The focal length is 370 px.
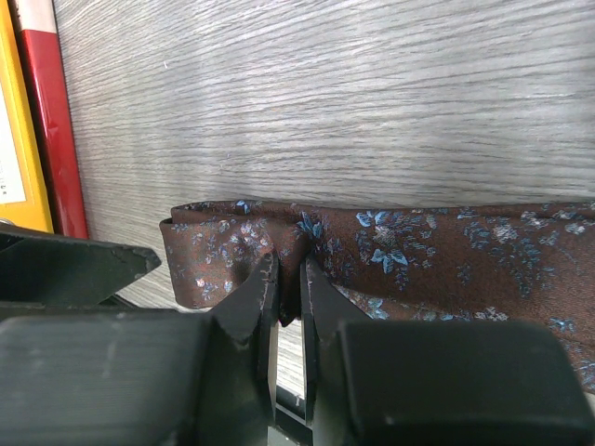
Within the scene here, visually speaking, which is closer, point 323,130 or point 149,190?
point 323,130

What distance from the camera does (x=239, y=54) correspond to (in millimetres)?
164

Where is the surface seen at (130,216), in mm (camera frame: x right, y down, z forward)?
(-126, -5, 270)

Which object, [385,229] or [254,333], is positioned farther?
[385,229]

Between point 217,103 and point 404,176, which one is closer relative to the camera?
point 404,176

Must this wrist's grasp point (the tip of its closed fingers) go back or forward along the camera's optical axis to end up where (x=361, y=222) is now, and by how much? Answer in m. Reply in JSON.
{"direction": "back", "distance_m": 0.023}

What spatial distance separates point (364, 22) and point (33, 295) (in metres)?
0.20

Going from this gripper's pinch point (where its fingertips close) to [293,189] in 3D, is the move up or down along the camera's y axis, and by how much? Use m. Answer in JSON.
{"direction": "up", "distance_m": 0.033}

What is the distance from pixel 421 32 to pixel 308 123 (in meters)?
0.05

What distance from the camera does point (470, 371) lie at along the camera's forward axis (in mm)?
32

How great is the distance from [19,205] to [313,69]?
0.877ft

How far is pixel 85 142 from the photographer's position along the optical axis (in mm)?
298

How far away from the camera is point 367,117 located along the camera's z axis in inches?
5.12

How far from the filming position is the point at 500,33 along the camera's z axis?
0.324 feet

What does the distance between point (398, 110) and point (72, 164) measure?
300 mm

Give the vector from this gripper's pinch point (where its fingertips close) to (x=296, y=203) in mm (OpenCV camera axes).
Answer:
(2, -26, 4)

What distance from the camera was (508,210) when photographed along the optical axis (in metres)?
0.10

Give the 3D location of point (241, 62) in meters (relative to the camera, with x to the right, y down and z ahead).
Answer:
(-0.026, -0.072, 0.164)

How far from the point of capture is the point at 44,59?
11.13 inches

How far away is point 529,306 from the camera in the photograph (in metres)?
0.10

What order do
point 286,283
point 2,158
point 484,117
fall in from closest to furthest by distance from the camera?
point 484,117
point 286,283
point 2,158

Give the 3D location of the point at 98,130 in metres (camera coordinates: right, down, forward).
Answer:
(-0.154, -0.070, 0.276)

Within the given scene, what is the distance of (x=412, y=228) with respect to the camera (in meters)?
0.11

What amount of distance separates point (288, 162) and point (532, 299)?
0.10 m

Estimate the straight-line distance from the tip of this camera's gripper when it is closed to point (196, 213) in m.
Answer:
0.05

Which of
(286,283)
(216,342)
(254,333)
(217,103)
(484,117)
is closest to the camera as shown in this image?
(216,342)

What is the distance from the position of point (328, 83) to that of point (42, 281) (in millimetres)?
167
